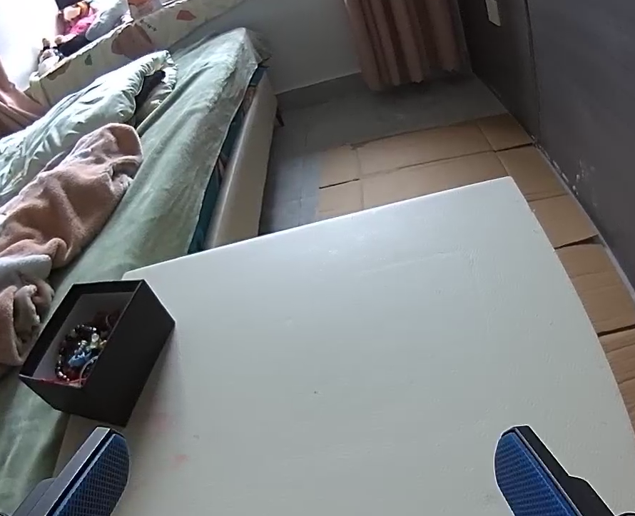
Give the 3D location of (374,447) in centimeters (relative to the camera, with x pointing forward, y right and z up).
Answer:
(24.9, 3.6, -11.4)

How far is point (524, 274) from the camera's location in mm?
305

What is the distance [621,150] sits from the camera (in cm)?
68.0

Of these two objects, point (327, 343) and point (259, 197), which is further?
point (259, 197)

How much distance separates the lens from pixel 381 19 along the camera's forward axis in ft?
4.69

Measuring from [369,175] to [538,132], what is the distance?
0.52 m

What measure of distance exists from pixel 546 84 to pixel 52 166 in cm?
120.2

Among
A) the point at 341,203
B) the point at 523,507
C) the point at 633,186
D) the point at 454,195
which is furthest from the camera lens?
the point at 341,203

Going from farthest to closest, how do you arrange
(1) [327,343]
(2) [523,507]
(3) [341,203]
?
(3) [341,203]
(1) [327,343]
(2) [523,507]

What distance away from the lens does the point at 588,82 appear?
2.403 feet

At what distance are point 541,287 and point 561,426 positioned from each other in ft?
0.36

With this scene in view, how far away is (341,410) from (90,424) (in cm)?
22.4

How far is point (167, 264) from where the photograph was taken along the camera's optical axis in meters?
0.47

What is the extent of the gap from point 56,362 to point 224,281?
0.597 feet

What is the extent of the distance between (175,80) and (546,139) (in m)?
1.03

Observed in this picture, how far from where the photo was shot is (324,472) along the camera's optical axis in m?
0.25

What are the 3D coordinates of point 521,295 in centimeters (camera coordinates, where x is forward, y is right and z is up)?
(29.4, 14.8, -2.4)

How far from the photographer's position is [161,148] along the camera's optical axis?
75.9cm

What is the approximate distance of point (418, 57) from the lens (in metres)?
1.54

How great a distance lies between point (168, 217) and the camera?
636 millimetres

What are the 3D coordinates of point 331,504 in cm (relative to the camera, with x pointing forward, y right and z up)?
(22.8, 0.9, -14.3)

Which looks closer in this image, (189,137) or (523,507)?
(523,507)

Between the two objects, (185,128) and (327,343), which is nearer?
(327,343)
